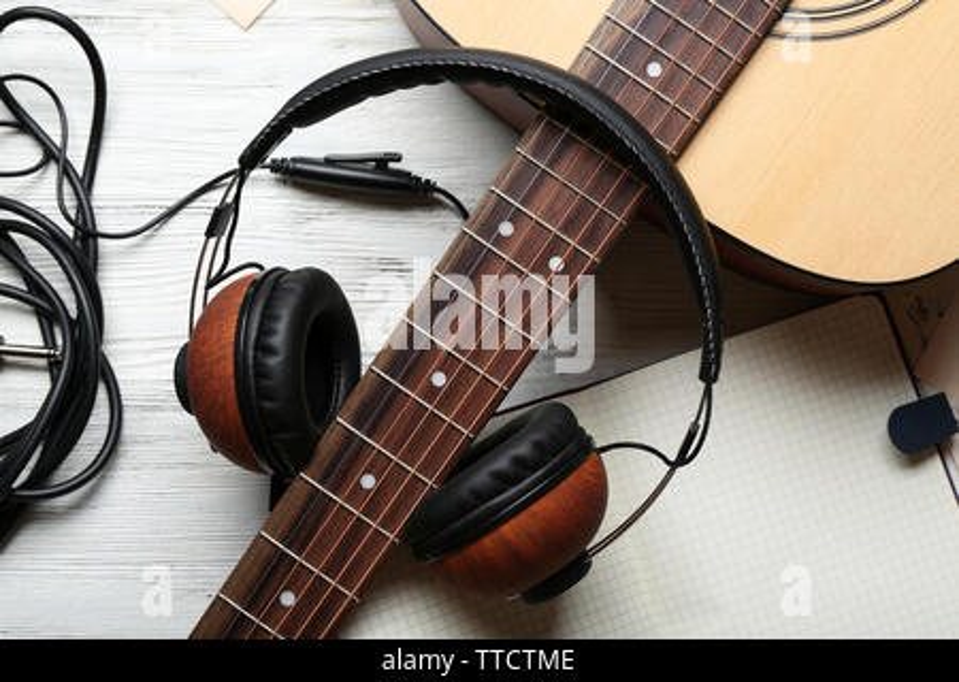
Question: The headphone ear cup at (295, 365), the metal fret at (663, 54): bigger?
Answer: The headphone ear cup.

